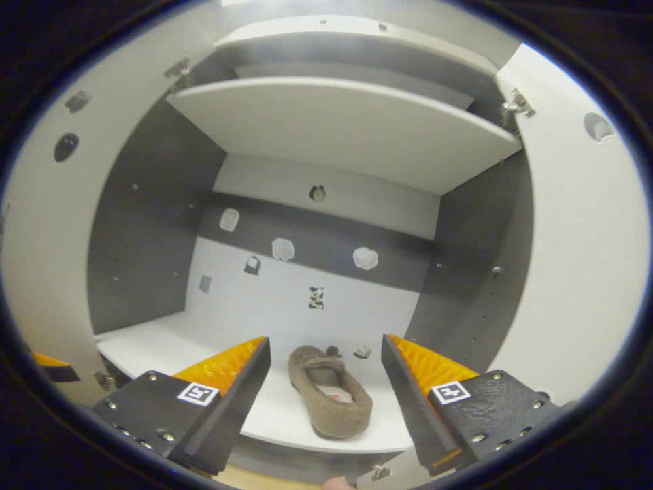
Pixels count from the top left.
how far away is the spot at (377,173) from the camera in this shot 39.9 centimeters
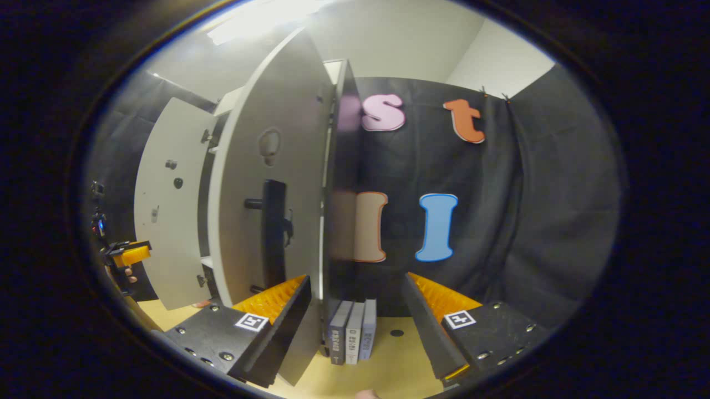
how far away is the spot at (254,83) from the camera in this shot 11.7 centimeters
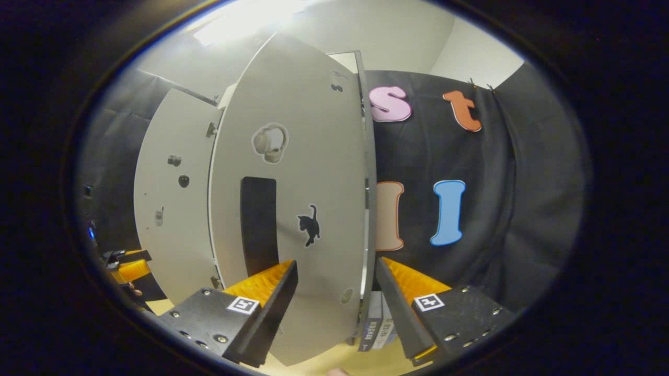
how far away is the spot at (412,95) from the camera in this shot 61.1 centimeters
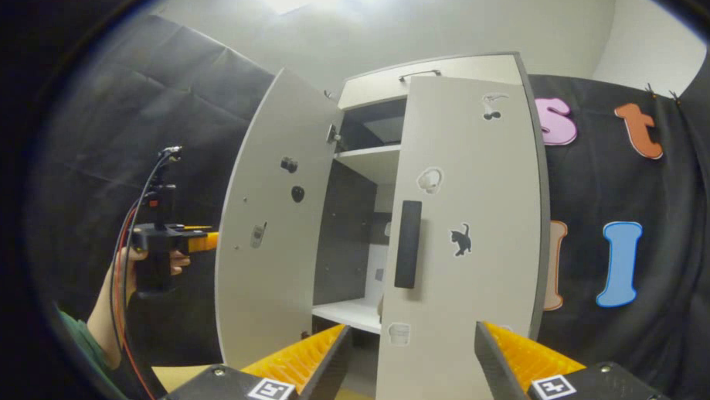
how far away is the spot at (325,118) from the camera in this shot 62.8 centimeters
